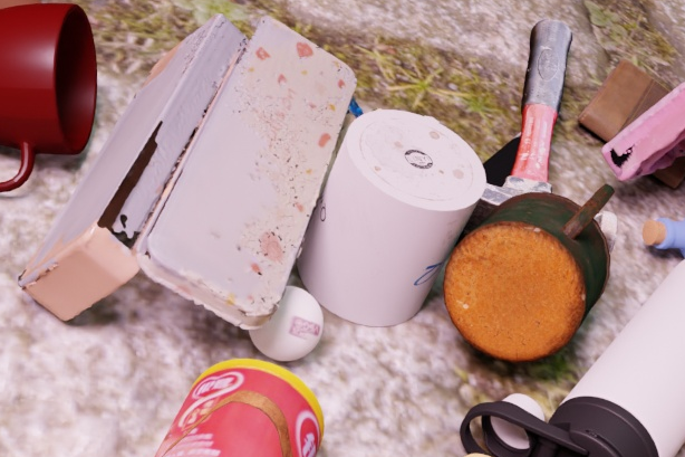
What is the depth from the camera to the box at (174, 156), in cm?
57.9
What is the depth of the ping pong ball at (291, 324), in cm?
55.0
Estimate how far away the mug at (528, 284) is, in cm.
59.2
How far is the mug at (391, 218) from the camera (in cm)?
61.2
